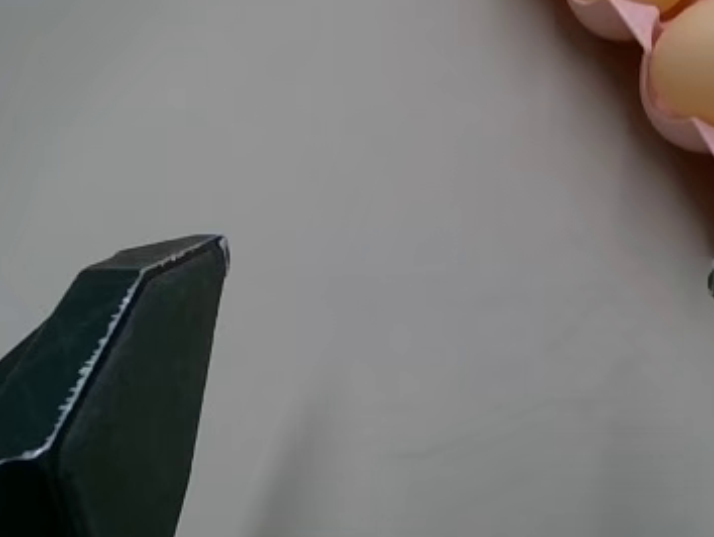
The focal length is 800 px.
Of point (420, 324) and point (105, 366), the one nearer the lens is point (105, 366).
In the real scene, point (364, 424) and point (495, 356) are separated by 3.6cm, point to point.
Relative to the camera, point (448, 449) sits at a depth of 17.9cm.
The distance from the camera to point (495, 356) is 19.1cm.
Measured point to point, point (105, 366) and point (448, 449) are 12.5cm apart.
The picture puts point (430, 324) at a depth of 19.2cm.
